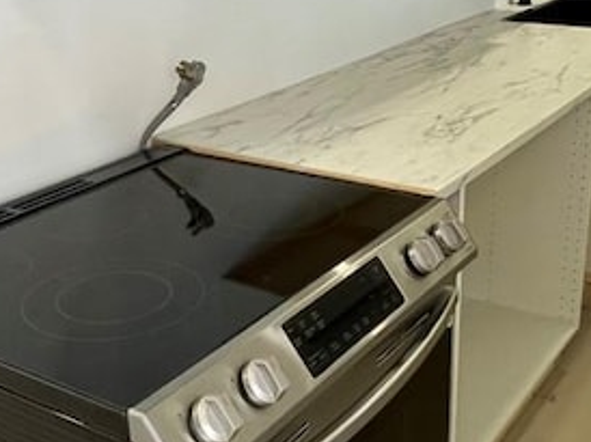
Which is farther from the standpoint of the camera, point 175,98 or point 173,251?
point 175,98

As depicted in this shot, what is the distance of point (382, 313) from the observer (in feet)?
4.25

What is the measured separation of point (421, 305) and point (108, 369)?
53 cm

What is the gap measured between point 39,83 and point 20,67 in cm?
5

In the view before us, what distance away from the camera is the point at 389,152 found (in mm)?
1738

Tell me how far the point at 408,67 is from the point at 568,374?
100 centimetres

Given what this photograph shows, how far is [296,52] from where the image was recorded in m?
2.19

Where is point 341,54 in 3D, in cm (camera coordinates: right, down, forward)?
(12, -43, 238)

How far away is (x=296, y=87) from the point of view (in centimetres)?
220

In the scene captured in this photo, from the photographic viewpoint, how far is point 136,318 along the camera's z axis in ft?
3.87

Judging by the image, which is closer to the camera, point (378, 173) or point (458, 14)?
point (378, 173)

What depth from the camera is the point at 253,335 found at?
3.64 ft

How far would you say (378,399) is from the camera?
4.21 ft

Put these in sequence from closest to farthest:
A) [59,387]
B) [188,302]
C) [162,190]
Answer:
[59,387], [188,302], [162,190]

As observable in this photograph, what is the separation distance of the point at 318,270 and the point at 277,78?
944 mm

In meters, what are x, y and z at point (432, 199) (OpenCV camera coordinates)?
(0.22, -0.04, 1.52)

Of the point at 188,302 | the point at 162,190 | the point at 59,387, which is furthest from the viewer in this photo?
the point at 162,190

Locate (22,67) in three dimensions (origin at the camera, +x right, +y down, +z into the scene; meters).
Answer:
(-0.44, -0.25, 1.51)

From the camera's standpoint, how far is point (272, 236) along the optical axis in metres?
1.40

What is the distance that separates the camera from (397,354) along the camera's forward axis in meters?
1.35

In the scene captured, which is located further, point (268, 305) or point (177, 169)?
point (177, 169)

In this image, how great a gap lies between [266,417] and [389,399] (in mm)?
304

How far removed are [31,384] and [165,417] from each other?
0.57ft
